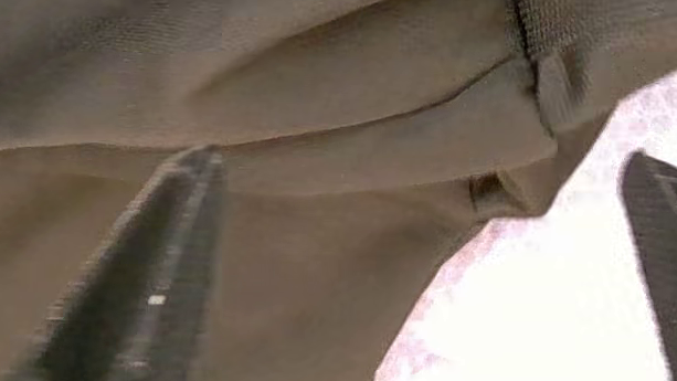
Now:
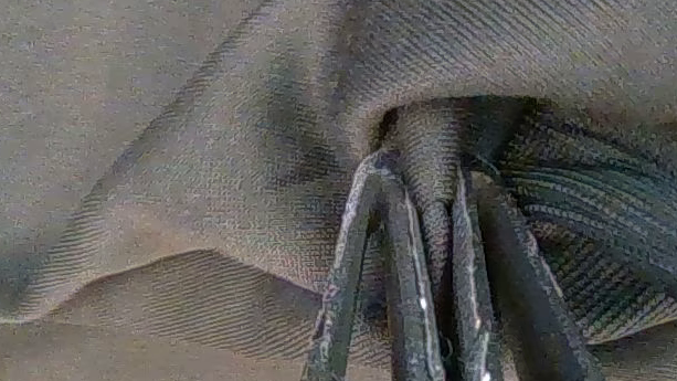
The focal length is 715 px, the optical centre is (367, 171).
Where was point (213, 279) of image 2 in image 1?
[158, 118]
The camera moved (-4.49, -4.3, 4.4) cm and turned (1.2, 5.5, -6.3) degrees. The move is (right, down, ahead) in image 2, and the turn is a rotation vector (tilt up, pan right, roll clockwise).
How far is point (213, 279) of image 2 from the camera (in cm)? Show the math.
Match in image 1: (158, 118)
Lens distortion: small
With the camera's turn undone = (158, 118) rotated by (-1.2, -5.5, 6.3) degrees = (88, 104)
Shift in y = 104 − 279 = -175 px
Pixels from centre = 104 − 171 = -67 px
Depth = (focal length × move down − pixels from centre × move ahead) ÷ shift = (715 × (-4.3) − (-67) × 4.4) ÷ (-175) = (-3074.5 − (-294.8)) ÷ (-175) = -2779.7 ÷ (-175) = 15.9 cm
